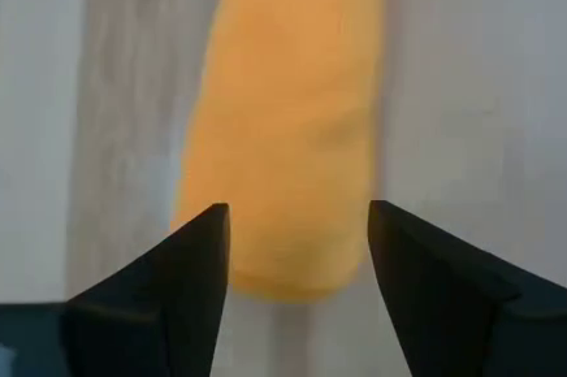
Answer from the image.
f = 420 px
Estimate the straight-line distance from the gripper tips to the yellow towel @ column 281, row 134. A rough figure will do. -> Around 6cm, I'd say.
